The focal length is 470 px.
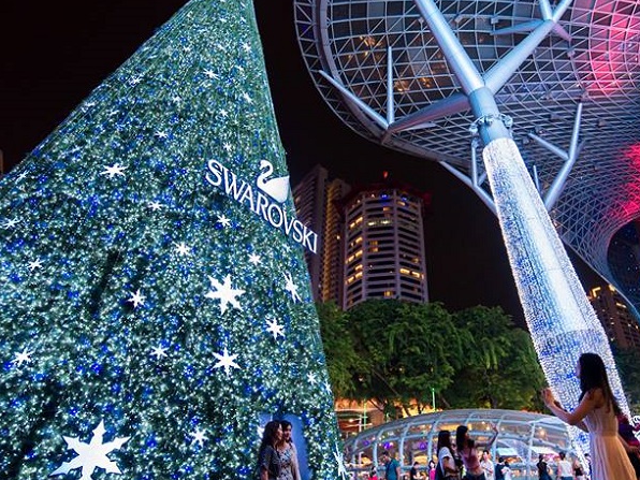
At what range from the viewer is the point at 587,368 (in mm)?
3115

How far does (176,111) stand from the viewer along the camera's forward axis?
5.47 meters

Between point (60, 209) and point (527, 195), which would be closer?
point (60, 209)

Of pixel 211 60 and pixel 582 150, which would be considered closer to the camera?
pixel 211 60

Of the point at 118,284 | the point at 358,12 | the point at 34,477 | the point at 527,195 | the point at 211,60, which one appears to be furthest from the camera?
the point at 358,12

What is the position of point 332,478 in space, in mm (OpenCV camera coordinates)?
(147, 2289, 4651)

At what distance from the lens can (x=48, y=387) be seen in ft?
12.3

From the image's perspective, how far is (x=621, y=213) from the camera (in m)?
39.8

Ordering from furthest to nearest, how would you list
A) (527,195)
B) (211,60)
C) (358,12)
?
(358,12), (527,195), (211,60)

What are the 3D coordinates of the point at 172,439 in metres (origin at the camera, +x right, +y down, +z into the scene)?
(-1.10, 1.52, 3.86)

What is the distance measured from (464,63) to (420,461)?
19.5 meters

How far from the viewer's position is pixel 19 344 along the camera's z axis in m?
3.86

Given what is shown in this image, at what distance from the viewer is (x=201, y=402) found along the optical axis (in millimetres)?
4076

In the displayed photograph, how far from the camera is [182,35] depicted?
20.5ft

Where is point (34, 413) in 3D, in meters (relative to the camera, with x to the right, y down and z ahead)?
(-1.96, 1.21, 3.65)

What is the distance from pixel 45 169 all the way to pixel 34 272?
3.79 ft

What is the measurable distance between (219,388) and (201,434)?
14.9 inches

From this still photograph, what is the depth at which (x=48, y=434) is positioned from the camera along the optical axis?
3602 millimetres

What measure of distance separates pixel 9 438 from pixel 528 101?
1153 inches

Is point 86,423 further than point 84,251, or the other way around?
point 84,251

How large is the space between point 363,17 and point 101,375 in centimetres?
2336

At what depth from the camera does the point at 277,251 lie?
5.43m

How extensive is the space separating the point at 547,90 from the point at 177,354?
28.2 m
